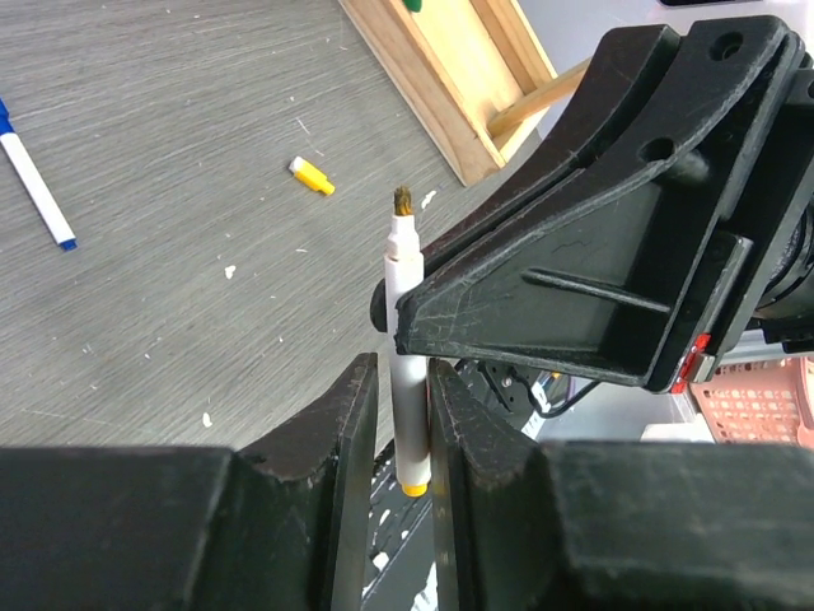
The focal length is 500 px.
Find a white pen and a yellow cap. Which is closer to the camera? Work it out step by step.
White pen: pixel (402, 257), depth: about 11.5 cm
Yellow cap: pixel (303, 171), depth: about 41.1 cm
Comparison: 11.5 < 41.1
Answer: white pen
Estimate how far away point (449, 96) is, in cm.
49.9
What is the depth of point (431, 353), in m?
0.12
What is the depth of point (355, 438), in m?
0.09
